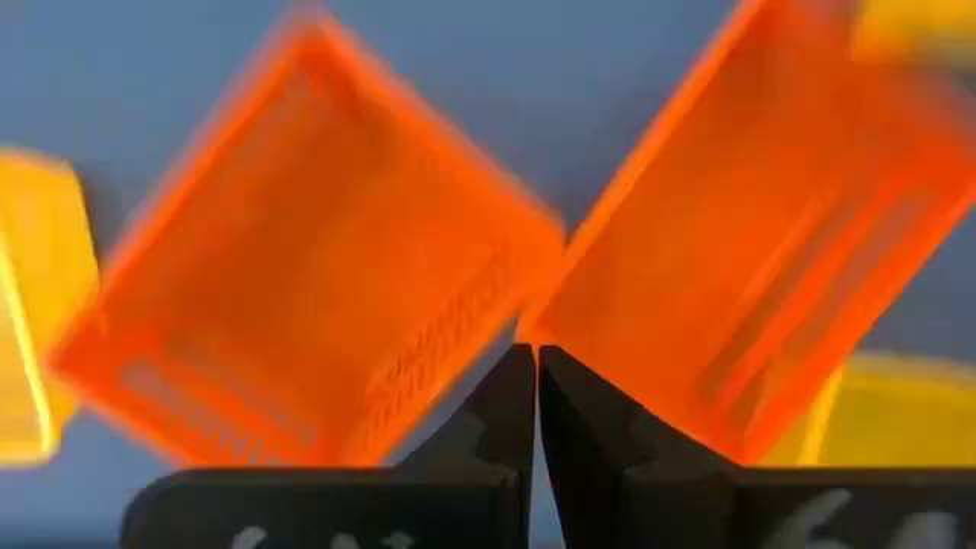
fingertip approach offset of the orange basket seen at (337, 253):
108 mm.
the yellow basket seen at (49, 272) fingertip range:
181 mm.
the orange basket seen at (337, 253) left-right offset from the jaws:
77 mm to the left.
